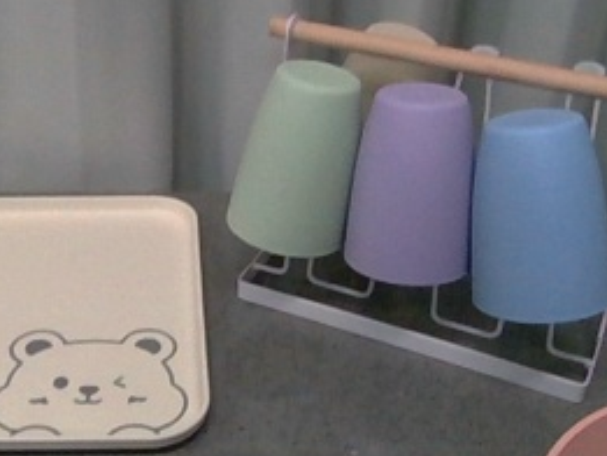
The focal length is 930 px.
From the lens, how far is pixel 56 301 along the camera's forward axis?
24.57 inches

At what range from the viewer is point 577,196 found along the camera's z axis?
529mm

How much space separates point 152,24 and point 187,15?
1.22 inches

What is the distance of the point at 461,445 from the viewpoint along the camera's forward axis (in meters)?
0.537

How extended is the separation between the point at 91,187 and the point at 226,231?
123mm

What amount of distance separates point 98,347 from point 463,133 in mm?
260

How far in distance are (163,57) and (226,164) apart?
106mm

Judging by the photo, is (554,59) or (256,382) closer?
(256,382)

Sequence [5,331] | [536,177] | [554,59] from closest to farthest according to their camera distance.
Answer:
[536,177] < [5,331] < [554,59]

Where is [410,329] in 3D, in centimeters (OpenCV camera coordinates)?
(6.7, 6.5, 61.3)

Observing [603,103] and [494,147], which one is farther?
[603,103]

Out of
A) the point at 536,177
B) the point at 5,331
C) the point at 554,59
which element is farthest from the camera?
the point at 554,59

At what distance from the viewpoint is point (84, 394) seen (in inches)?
21.32

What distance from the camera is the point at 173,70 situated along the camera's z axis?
28.73 inches

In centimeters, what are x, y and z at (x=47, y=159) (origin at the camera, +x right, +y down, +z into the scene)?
(-20.9, -5.6, 73.8)

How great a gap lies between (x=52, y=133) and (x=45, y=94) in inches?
1.37

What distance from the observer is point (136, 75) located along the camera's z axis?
716 millimetres

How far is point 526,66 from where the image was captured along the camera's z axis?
1.829ft

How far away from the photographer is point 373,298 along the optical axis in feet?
2.095

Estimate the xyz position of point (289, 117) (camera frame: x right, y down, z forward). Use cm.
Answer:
(-1.0, -6.7, 56.7)

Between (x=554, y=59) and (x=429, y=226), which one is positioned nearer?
(x=429, y=226)

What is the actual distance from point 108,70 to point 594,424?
1.476 feet

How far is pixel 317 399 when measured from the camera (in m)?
0.562
